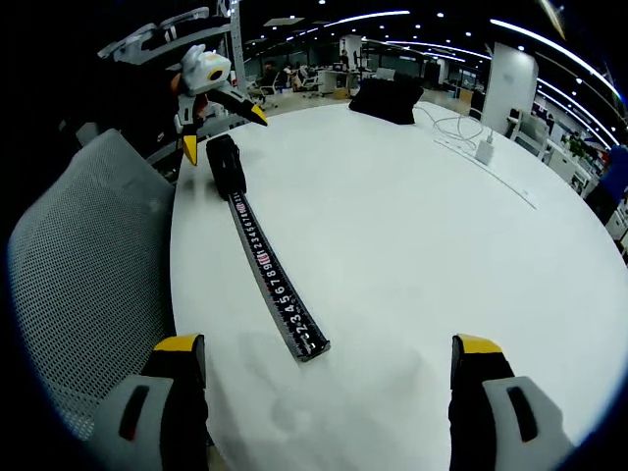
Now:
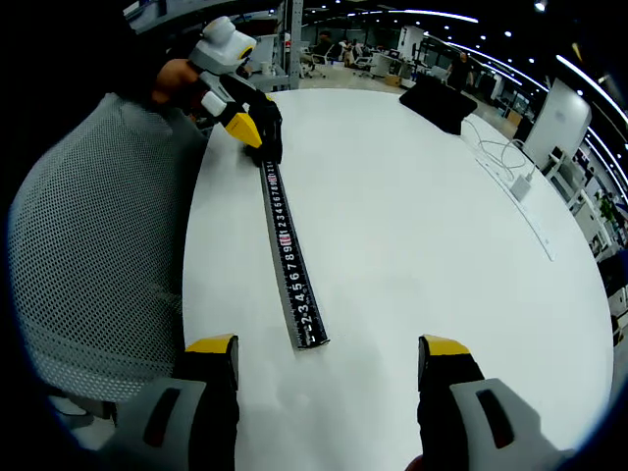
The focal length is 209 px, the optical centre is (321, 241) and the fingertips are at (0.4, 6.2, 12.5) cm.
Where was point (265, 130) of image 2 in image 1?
[224, 162]
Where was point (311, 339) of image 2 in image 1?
[311, 346]
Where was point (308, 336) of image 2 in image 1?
[307, 344]
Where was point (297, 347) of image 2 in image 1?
[298, 357]
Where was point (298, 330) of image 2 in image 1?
[295, 340]
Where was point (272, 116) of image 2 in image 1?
[228, 149]
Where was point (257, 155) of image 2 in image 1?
[223, 189]
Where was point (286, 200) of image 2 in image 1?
[257, 223]
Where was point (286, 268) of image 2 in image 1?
[269, 284]
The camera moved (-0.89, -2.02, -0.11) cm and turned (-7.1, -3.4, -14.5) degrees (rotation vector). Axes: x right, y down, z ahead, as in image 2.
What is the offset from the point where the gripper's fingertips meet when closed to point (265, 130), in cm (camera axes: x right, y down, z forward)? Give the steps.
Match in image 1: (224, 162)
Lens distortion: large, but it mostly cancels out here
Corrected for the turn = (224, 162) rotated by (7.1, 3.4, 14.5) degrees = (260, 112)
Shift in y = 112 - 130 = -18 px
Pixels from centre = 112 - 241 = -129 px
Depth = (focal length × move down - pixels from centre × move ahead) / shift = (209 × (-2.02) - (-129) × (-0.11)) / (-18) = (-422.18 - 14.19) / (-18) = -436.37 / (-18) = 24.2 cm
Right of the camera ≈ -7.5 cm
Down from the camera ≈ -14.8 cm
From the fingertips = (right, down, depth) - fingertips = (-7.5, -14.8, 24.2) - (0.4, 6.2, 12.5) = (-7.9, -21.0, 11.7) cm
Between the fingers? no
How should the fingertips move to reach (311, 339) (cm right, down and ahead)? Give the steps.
Match in image 1: (311, 346)
Lens distortion: small
Corrected for the turn = (311, 346) rotated by (7.1, 3.4, 14.5) degrees = (302, 311)
Shift in y = 311 - 339 = -28 px
Pixels from centre = 311 - 241 = 70 px
Depth = (focal length × move down - pixels from centre × move ahead) / shift = (209 × (-2.02) - 70 × (-0.11)) / (-28) = (-422.18 - (-7.7)) / (-28) = -414.48 / (-28) = 14.8 cm
Right of the camera ≈ -0.8 cm
Down from the camera ≈ 7.6 cm
From the fingertips = (right, down, depth) - fingertips = (-0.8, 7.6, 14.8) - (0.4, 6.2, 12.5) = (-1.2, 1.4, 2.3) cm
Between the fingers? no
